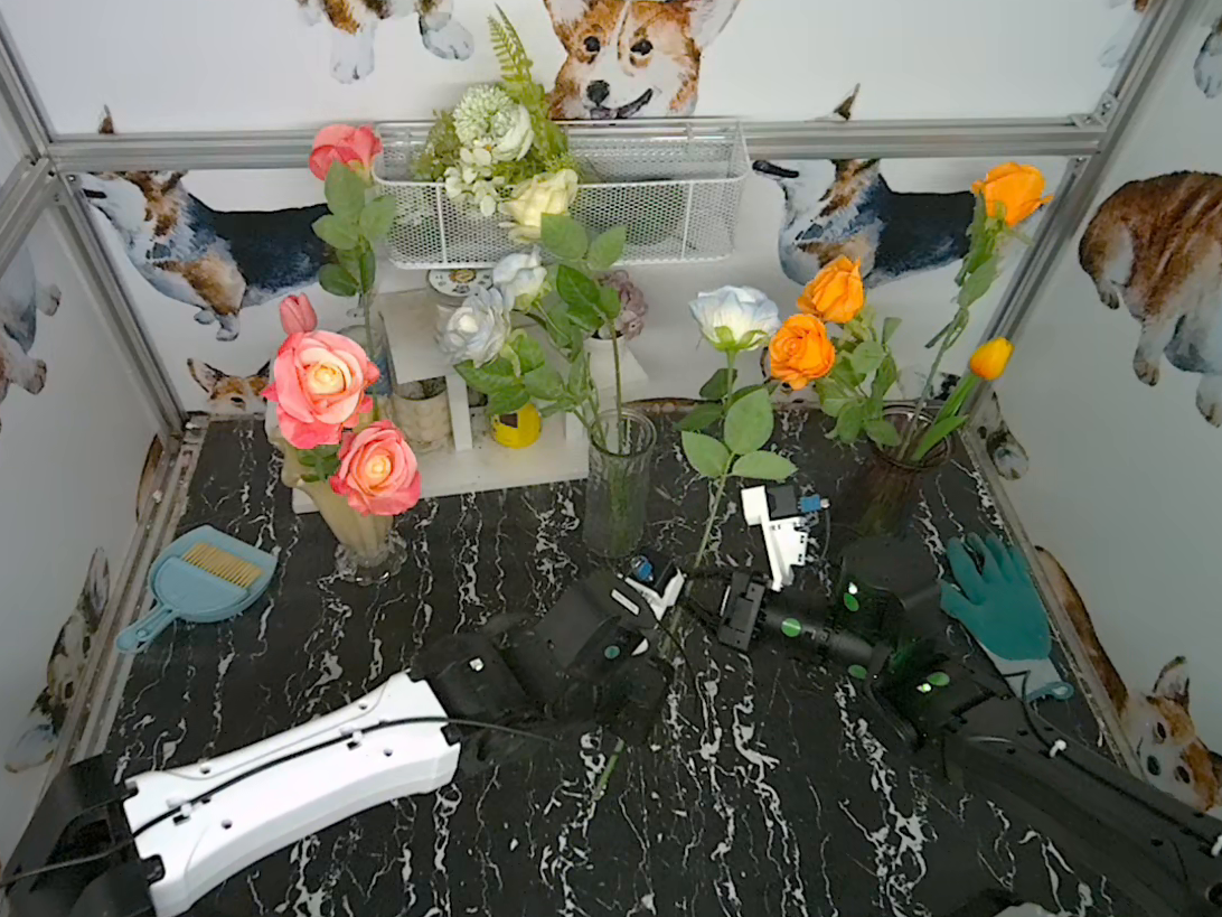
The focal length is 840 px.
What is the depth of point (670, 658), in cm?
98.4
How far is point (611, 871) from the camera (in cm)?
83.2
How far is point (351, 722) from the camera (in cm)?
49.7
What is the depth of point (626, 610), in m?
0.57
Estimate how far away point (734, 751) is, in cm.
91.3
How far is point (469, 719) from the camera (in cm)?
51.5
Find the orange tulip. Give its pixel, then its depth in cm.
(992, 357), 85.7 cm
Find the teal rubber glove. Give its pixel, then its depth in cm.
(992, 572), 103.7 cm
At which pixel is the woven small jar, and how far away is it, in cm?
(422, 408), 113.6 cm
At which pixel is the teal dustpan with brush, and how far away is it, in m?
(204, 574), 1.046 m
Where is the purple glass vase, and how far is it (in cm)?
(893, 470), 91.8 cm
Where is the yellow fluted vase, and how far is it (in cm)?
(368, 553), 104.0 cm
